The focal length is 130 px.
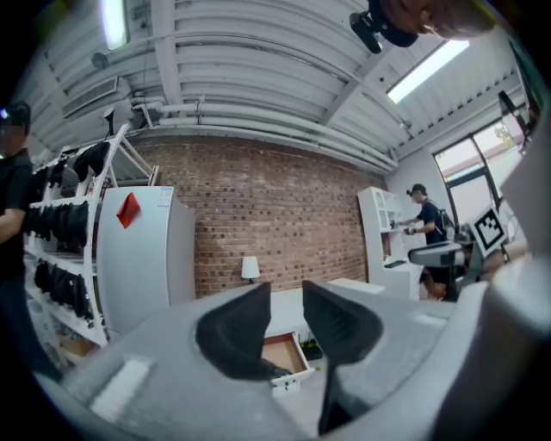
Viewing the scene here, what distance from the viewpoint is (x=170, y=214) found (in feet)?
1.786

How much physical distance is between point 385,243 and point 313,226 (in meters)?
1.434

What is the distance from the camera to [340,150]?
175.1 centimetres

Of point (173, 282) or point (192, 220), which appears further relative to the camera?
point (192, 220)

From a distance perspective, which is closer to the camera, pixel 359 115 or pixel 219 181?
pixel 219 181

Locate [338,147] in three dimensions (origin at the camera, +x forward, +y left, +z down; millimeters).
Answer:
(1606, -809, -972)

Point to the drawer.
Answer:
(282, 351)

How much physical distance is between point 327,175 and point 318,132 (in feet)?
2.006

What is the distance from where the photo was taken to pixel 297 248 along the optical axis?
1364 millimetres

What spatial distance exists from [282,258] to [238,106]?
5.250ft

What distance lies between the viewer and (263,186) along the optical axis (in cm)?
139.0

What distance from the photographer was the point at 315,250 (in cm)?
143.2

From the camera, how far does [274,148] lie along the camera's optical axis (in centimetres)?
155.6

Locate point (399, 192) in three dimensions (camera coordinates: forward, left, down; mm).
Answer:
(2069, -2411, -501)

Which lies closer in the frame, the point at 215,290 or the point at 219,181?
the point at 215,290

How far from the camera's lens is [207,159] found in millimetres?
1250

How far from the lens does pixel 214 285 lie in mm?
1027

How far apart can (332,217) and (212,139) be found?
1.774m
